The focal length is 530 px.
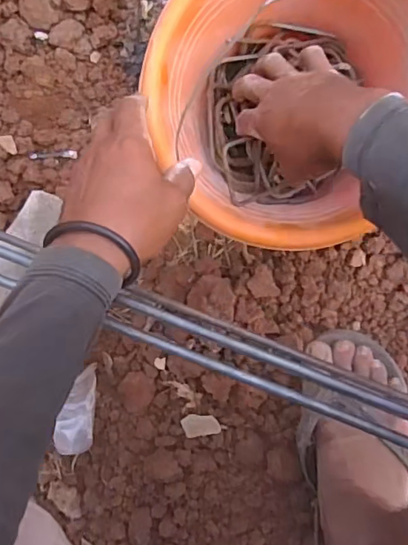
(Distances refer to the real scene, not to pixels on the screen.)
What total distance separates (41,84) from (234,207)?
27.6 cm

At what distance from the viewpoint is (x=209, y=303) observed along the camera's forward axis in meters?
0.577

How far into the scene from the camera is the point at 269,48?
1.786 feet

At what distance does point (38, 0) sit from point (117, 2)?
0.088 m

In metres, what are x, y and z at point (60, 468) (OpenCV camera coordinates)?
(-0.176, 0.239, 0.640)

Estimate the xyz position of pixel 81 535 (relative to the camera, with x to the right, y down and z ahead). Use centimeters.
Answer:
(-15.2, 32.1, 64.7)

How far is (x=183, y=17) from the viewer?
0.439 meters

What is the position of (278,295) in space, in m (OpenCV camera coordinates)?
(0.079, 0.024, 0.587)

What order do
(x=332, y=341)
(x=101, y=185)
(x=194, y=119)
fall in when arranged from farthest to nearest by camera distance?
(x=332, y=341) > (x=194, y=119) > (x=101, y=185)

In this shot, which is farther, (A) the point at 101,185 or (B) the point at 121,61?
(B) the point at 121,61

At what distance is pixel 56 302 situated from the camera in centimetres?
27.7

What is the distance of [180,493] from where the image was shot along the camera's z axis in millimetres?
625

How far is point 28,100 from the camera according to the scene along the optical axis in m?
0.574

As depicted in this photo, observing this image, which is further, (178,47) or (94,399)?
(94,399)

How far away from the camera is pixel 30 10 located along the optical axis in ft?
1.843

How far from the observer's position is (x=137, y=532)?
622 mm

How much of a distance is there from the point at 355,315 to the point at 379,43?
273mm

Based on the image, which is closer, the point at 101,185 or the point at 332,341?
the point at 101,185

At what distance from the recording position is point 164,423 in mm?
619

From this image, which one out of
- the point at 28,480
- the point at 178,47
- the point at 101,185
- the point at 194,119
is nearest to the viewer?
the point at 28,480

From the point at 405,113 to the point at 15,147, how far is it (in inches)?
16.34

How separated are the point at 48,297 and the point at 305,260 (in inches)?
14.39

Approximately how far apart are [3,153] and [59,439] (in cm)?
32.9
